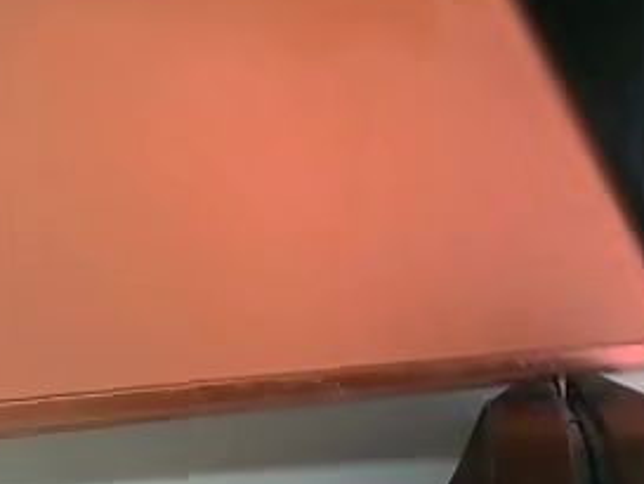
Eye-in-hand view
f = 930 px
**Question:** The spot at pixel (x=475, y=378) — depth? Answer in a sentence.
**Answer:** From the viewpoint of this photo, the spot at pixel (x=475, y=378) is 8.8 cm away.

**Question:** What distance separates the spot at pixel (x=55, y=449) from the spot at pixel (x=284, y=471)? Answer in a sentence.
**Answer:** Between the spot at pixel (x=55, y=449) and the spot at pixel (x=284, y=471), the distance is 2.3 cm.

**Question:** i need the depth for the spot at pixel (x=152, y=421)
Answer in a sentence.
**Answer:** Looking through the camera, the spot at pixel (x=152, y=421) is about 9.8 cm away.

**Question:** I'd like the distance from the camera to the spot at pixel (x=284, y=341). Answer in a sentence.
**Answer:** The distance between the lens and the spot at pixel (x=284, y=341) is 9.1 cm.

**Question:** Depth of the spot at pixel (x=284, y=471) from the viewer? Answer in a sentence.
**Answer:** The depth of the spot at pixel (x=284, y=471) is 10.1 cm.

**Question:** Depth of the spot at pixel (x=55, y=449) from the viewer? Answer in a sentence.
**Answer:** The scene depth at the spot at pixel (x=55, y=449) is 9.9 cm.

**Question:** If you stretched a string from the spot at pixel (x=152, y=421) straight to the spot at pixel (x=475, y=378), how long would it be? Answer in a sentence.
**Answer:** A straight line from the spot at pixel (x=152, y=421) to the spot at pixel (x=475, y=378) would be 3.4 cm long.

